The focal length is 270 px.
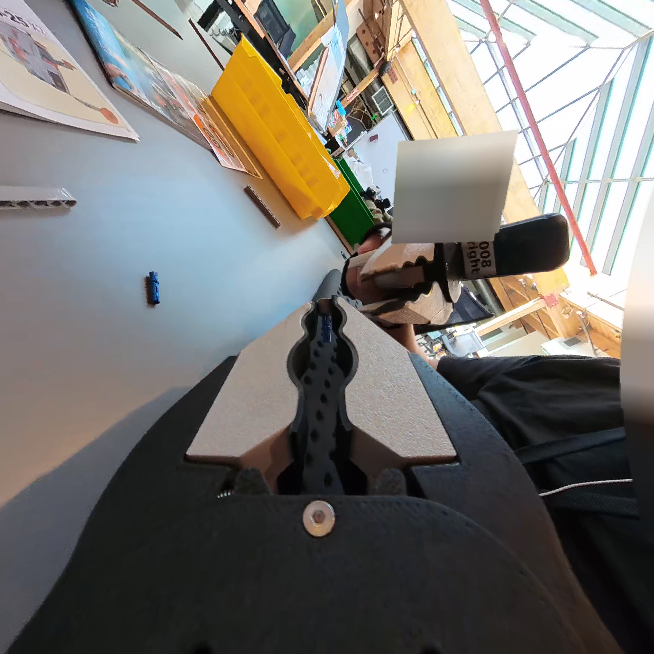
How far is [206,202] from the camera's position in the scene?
29.4cm

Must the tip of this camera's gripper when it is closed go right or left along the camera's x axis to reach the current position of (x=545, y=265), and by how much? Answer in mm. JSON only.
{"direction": "right", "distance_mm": 178}

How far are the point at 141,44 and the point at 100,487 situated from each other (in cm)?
52.3

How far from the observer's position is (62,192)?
15.7 cm

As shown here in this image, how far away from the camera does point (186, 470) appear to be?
62mm

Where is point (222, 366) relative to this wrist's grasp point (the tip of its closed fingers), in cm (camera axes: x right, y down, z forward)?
(-3.4, 2.8, -6.2)

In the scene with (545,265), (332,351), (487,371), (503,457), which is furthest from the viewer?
(487,371)

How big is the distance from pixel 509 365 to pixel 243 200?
44.4 cm

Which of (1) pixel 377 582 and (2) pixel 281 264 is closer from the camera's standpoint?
(1) pixel 377 582

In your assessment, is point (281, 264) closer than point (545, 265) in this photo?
No

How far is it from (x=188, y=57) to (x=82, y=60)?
1.161ft

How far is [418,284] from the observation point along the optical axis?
0.23 m

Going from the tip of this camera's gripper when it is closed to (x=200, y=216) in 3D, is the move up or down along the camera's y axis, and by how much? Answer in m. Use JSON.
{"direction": "up", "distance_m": 0.095}

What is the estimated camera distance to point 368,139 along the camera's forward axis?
3.49 metres

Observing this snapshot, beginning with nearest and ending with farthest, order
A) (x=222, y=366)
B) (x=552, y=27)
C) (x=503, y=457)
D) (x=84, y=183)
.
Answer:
(x=503, y=457), (x=222, y=366), (x=84, y=183), (x=552, y=27)

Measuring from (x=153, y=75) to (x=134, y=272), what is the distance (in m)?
0.33

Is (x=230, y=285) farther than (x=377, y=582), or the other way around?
(x=230, y=285)

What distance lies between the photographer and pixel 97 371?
0.13 metres

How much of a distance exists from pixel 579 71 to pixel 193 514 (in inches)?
323.85

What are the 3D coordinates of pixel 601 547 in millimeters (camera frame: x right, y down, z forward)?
(185, 149, 186)

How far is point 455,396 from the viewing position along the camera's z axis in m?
0.08

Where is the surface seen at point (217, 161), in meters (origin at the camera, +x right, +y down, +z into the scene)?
(-0.149, -0.224, 0.373)

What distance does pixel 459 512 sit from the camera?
0.178 ft

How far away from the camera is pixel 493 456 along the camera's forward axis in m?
0.06

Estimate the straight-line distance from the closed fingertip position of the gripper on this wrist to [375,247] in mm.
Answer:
152

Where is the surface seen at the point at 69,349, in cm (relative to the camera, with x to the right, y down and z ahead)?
(-12.0, 1.0, 12.8)
